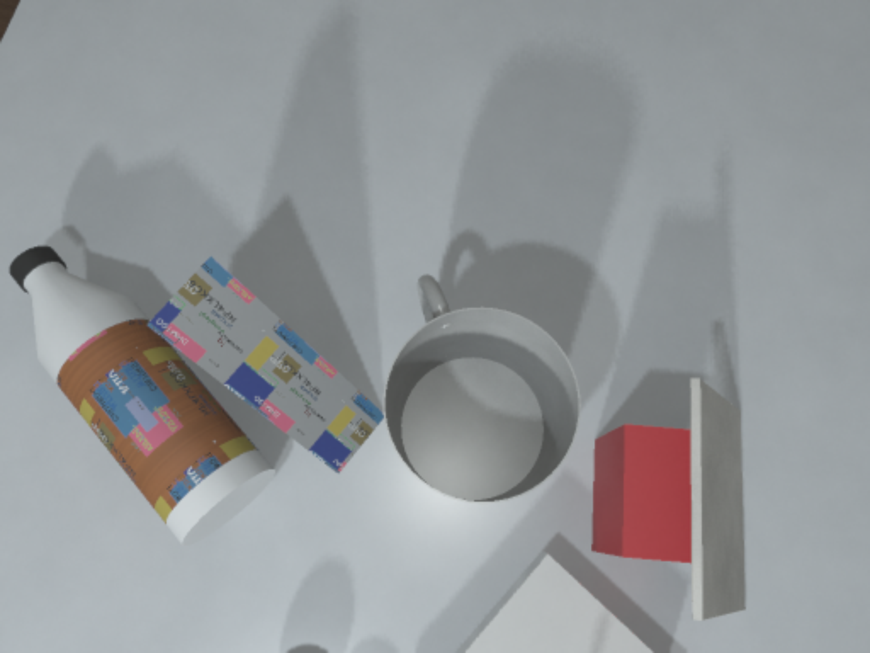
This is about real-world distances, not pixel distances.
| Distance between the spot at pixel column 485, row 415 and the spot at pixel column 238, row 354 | 16 centimetres |
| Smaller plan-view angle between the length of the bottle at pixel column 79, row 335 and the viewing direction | 42 deg |
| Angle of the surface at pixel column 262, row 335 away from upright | 44 deg |
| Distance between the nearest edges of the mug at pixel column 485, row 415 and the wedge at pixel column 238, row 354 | 1 centimetre |
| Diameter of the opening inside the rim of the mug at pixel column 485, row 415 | 10 centimetres |
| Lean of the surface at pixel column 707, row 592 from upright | 35 deg |
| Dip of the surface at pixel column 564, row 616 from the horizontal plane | 0 deg |
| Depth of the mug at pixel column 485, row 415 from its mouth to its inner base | 10 centimetres |
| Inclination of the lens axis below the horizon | 75 deg |
